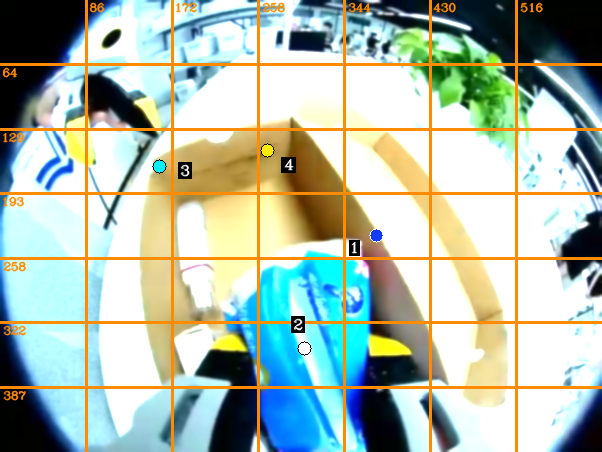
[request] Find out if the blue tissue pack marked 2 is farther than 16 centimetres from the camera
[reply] Nope.
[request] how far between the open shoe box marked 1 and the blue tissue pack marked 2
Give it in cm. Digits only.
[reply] 8.1
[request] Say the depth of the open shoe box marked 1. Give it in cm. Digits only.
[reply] 12.1
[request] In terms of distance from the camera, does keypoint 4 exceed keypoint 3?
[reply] Yep.
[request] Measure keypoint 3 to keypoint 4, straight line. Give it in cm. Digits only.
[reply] 11.9
